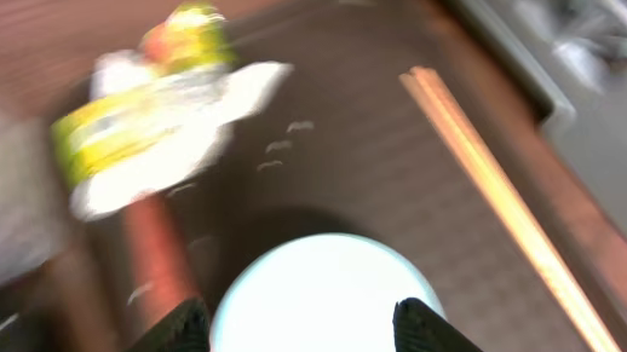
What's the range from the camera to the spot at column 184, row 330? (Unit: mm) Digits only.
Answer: 77
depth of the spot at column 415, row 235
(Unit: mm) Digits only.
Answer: 275
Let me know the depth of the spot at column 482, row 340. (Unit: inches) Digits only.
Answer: 10.0
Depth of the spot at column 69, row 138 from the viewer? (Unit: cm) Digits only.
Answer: 27.0
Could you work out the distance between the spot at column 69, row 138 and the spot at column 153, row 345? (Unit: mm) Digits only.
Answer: 255
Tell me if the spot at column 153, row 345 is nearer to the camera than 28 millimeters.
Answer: no
